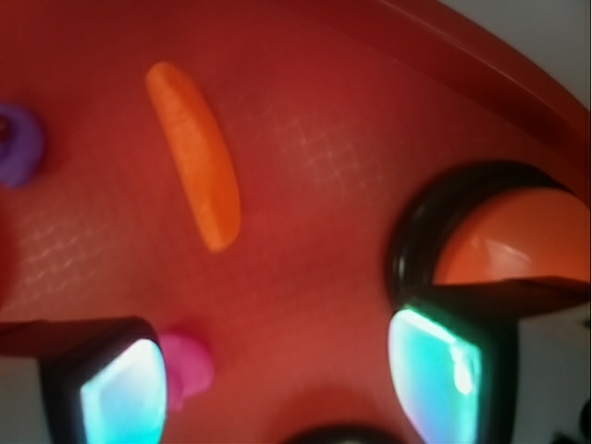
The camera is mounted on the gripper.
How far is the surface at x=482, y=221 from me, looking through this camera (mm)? Approximately 97 millimeters
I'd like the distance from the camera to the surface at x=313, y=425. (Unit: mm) Approximately 150 millimeters
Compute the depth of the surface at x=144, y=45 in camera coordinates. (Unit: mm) Approximately 113 millimeters
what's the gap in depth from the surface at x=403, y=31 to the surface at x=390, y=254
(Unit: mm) Approximately 23 millimeters
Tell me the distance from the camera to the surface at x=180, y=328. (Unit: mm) Approximately 137 millimeters
